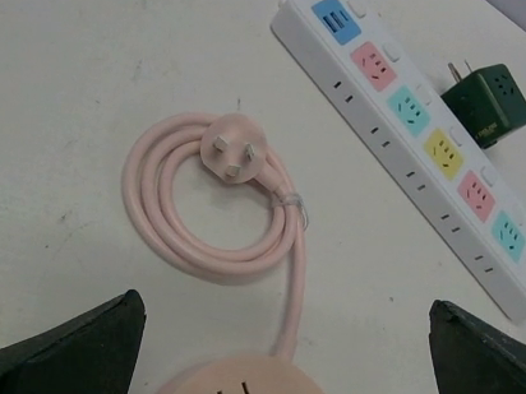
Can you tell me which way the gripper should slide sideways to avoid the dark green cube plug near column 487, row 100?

left

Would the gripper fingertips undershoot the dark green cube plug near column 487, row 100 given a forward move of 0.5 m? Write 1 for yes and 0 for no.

0

